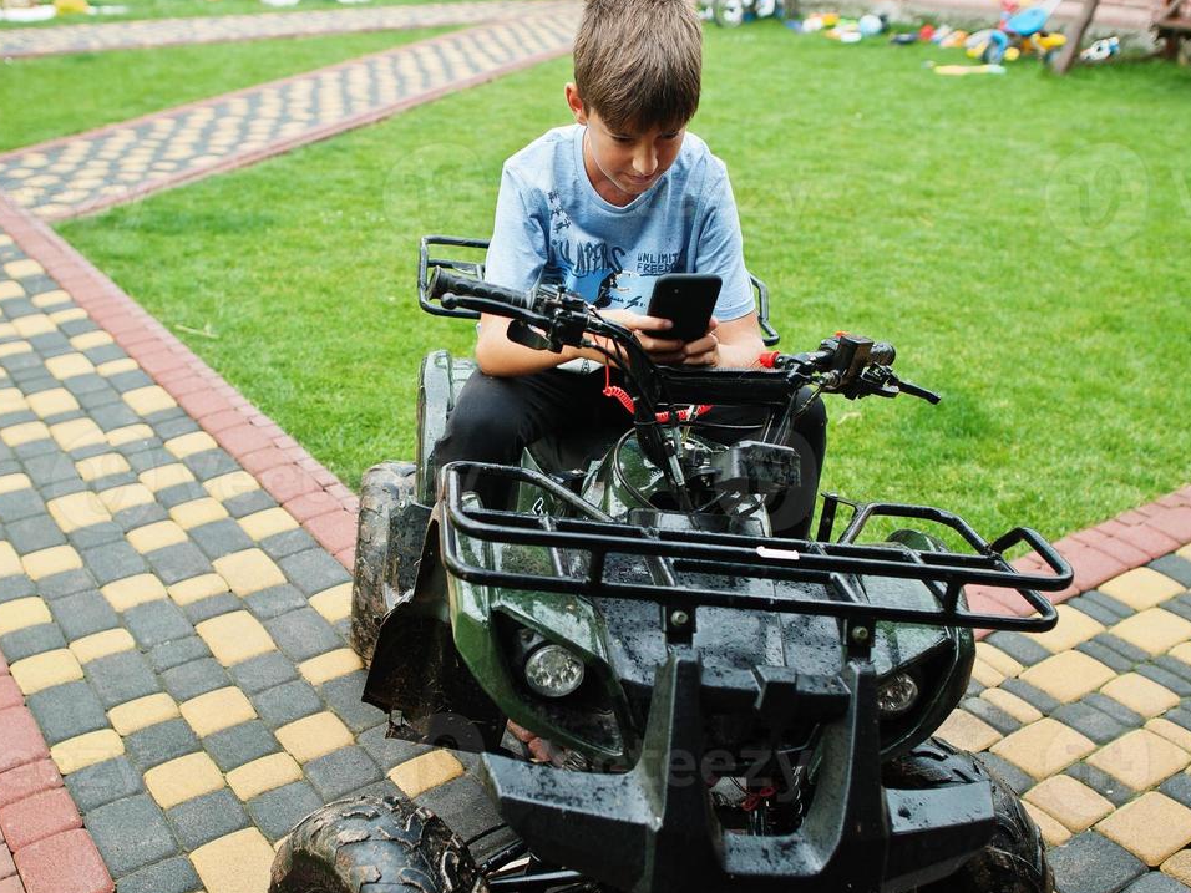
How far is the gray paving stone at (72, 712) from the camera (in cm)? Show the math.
Opposite edges: (35, 718), (98, 699)
Actual size ≈ 20.1 cm
Size in the image = √((98 - 35)² + (718 - 699)²) = 66 px
Focal length ≈ 1220 px
Depth = focal length · actual size / size in the image = 1220 · 20.1 / 66 = 371.5 cm
